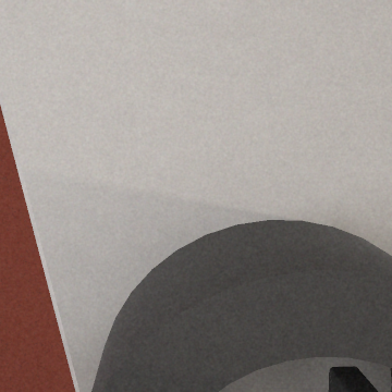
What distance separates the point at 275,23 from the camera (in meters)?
0.138

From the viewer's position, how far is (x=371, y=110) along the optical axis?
14.4 cm

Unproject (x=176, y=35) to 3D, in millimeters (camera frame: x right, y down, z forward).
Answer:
(-6, -46, 137)

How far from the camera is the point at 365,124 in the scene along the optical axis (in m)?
0.144

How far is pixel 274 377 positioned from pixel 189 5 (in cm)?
11.8

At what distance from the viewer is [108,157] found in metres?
0.142

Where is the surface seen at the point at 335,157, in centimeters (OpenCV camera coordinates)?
(4.2, -1.2, 14.6)

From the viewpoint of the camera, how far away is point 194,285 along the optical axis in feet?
0.365

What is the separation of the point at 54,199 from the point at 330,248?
0.081 m

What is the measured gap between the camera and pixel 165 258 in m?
0.148

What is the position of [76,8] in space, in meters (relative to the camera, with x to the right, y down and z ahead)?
(-0.034, -0.054, 0.134)

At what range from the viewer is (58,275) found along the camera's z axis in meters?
0.147

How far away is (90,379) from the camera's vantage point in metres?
0.154

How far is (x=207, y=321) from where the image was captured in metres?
0.101
